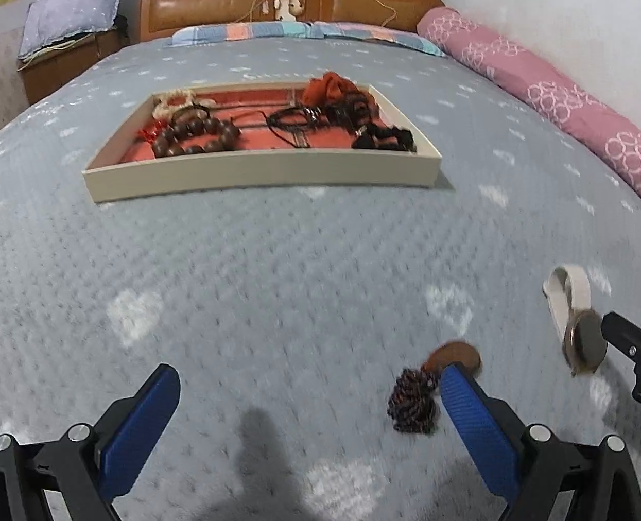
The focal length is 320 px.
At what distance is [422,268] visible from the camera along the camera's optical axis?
0.706 feet

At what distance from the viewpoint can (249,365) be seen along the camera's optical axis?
0.155m

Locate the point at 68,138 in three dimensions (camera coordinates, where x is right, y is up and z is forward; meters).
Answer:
(-0.386, 0.197, 0.352)

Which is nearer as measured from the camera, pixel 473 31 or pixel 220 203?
pixel 220 203

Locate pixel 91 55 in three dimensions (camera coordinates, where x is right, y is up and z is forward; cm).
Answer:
(-117.1, 110.0, 107.2)

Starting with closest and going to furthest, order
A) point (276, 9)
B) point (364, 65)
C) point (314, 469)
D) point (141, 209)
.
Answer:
point (314, 469)
point (141, 209)
point (364, 65)
point (276, 9)

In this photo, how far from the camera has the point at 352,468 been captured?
12.1cm

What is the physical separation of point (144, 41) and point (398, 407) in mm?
2008

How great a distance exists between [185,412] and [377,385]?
9.8 cm

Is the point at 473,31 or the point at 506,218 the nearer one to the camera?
the point at 506,218

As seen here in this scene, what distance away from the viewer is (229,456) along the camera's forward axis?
0.120 m

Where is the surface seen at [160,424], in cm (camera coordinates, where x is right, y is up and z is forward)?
(-5.2, -5.3, 8.4)

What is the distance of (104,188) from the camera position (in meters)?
0.232

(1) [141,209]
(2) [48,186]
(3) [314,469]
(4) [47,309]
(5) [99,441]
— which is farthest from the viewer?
(2) [48,186]

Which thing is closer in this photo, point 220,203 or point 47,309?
point 47,309

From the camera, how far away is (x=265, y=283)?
0.635ft

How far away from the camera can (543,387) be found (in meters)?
0.153

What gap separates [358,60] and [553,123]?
0.619m

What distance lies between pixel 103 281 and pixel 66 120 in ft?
1.643

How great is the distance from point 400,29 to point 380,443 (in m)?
1.957

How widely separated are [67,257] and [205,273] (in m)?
0.125

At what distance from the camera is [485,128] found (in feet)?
1.517

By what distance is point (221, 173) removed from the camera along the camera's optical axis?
24.9 cm
